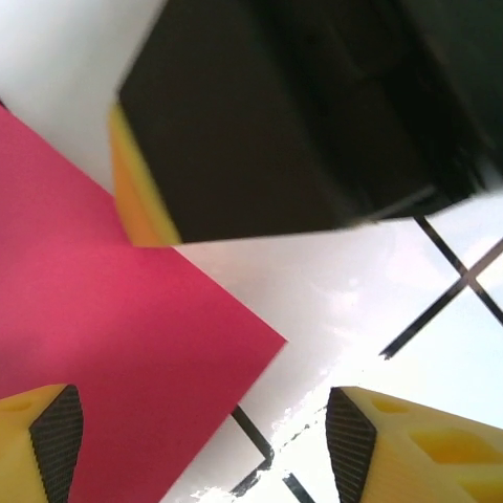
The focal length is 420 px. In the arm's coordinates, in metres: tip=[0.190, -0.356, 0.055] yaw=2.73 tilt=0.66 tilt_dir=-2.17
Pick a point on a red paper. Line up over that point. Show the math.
Red paper: pixel (7, 287)
Going straight down, the gripper lands at: (188, 386)
Offset right in the picture ~ -0.055 m
Offset up in the picture ~ 0.029 m
Picture right, in the arm's axes = (cos(yaw), sin(yaw)) = (cos(2.73), sin(2.73)) = (-0.916, 0.400)
Picture up, in the arm's axes = (-sin(yaw), cos(yaw)) = (-0.400, -0.916)
Move = offset right * picture right + offset up * picture up = -0.055 * (-0.916, 0.400) + 0.029 * (-0.400, -0.916) = (0.039, -0.049) m
Goal = tip + move = (0.190, -0.356) + (0.039, -0.049) = (0.229, -0.405) m
Length of the move = sqrt(0.039**2 + (-0.049)**2) = 0.063 m
Lined up before moving (within 0.02 m)? 0.063 >= 0.02, so no
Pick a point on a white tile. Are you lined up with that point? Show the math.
White tile: pixel (55, 60)
Going straight down, the gripper lands at: (188, 386)
Offset right in the picture ~ -0.048 m
Offset up in the picture ~ 0.115 m
Picture right, in the arm's axes = (cos(yaw), sin(yaw)) = (cos(2.73), sin(2.73)) = (-0.916, 0.400)
Picture up, in the arm's axes = (-sin(yaw), cos(yaw)) = (-0.400, -0.916)
Move = offset right * picture right + offset up * picture up = -0.048 * (-0.916, 0.400) + 0.115 * (-0.400, -0.916) = (-0.002, -0.125) m
Goal = tip + move = (0.190, -0.356) + (-0.002, -0.125) = (0.188, -0.481) m
Length of the move = sqrt((-0.002)**2 + (-0.125)**2) = 0.125 m
Lined up (within 0.02 m)? 0.125 >= 0.02, so no
